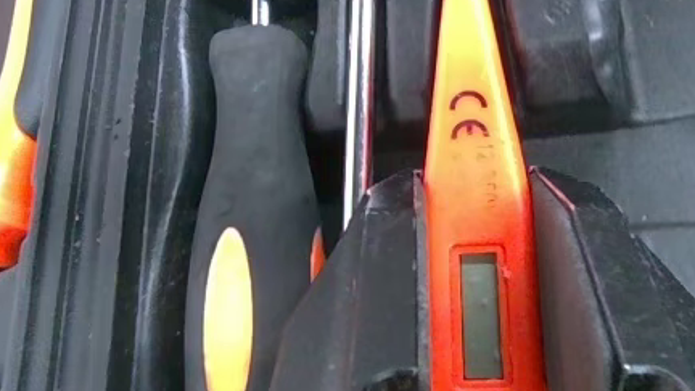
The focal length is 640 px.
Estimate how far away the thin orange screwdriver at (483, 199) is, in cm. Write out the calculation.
Real size ≈ 1.5 cm
Edge pixels: (425, 201), (531, 199)
Apparent size = √((531 - 425)² + (201 - 199)²) = 106 px
Depth = focal length · real size / apparent size = 640 · 1.5 / 106 = 9.1 cm
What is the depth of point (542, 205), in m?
0.09
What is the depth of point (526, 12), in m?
0.11
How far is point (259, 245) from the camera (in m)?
0.11
